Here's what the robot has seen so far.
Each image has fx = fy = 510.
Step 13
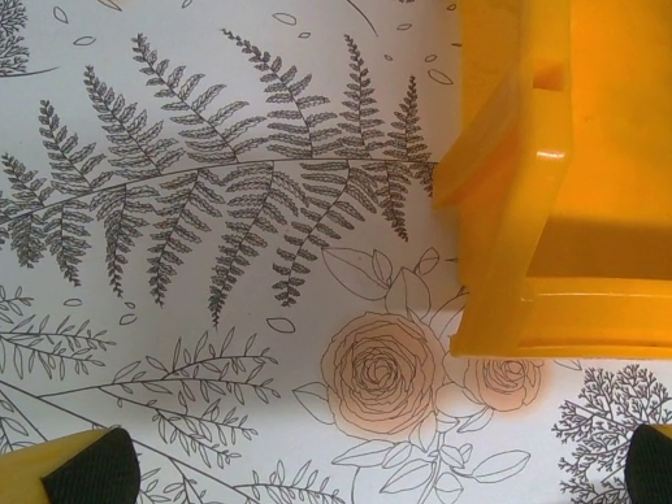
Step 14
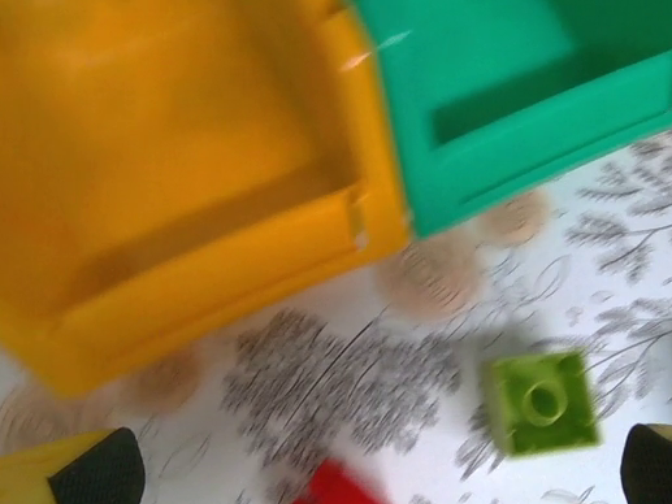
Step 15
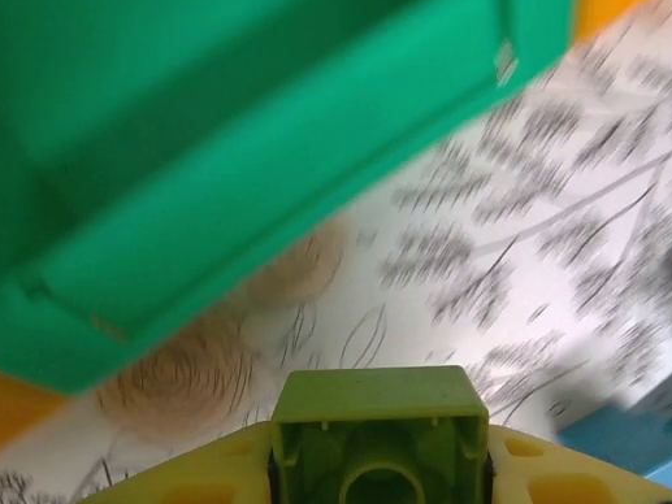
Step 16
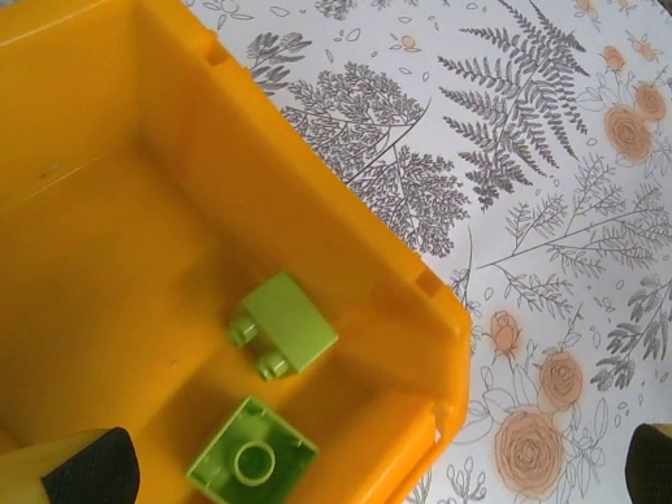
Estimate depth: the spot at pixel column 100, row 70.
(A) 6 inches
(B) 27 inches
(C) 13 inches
A

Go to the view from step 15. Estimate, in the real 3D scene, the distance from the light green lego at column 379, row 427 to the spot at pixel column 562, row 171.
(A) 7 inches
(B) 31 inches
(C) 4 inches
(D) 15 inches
C

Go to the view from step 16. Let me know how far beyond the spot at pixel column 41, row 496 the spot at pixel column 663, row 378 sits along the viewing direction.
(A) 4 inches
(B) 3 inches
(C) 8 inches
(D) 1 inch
C

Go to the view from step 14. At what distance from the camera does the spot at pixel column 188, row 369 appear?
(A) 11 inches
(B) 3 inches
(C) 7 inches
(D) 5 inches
C

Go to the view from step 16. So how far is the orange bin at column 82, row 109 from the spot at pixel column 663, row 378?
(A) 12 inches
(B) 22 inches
A

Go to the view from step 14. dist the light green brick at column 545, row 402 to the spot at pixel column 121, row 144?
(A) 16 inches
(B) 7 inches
B

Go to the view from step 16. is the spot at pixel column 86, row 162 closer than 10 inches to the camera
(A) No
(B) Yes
B

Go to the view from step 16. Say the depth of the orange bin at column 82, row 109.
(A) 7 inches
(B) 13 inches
A

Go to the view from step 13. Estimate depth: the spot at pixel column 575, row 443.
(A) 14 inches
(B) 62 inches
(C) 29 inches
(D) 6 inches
D

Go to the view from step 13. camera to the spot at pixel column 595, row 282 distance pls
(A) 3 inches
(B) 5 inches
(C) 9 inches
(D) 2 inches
B

